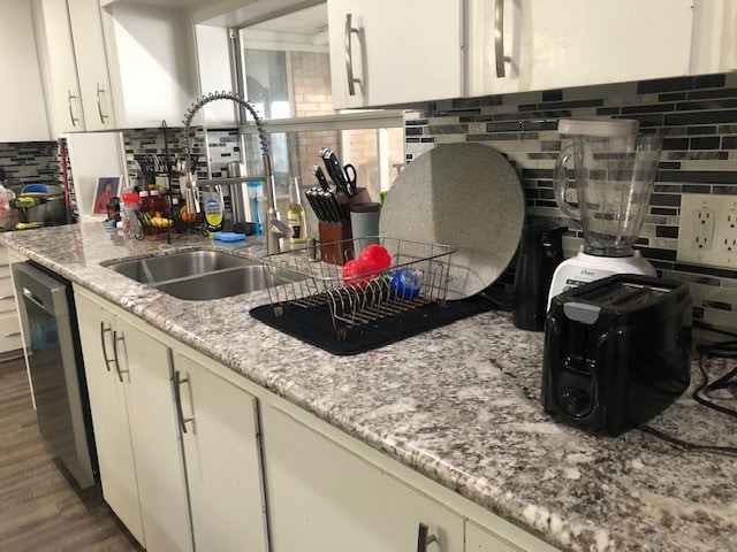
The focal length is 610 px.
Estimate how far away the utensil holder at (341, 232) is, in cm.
200.4
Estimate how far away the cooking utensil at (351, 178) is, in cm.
206.1
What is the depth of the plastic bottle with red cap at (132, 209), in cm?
282.8
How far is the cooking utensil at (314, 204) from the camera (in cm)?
203.7
